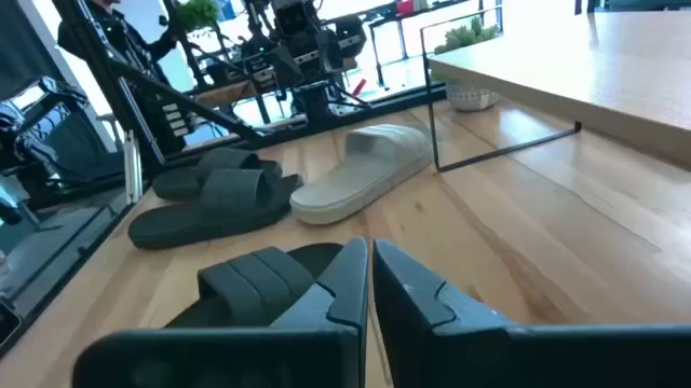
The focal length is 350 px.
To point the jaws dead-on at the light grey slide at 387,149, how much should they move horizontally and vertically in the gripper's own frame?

1.8 inches right and 2.2 inches down.

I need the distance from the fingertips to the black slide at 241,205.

About 14.6 inches.

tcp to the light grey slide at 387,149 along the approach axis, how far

About 14.7 inches.

